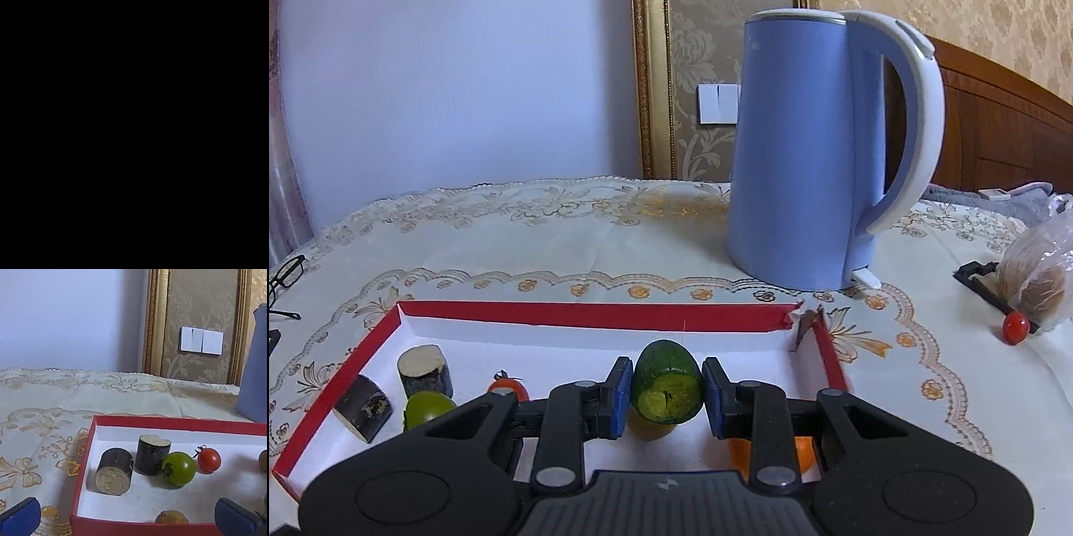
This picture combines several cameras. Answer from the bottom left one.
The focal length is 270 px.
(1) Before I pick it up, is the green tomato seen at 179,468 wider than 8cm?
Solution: no
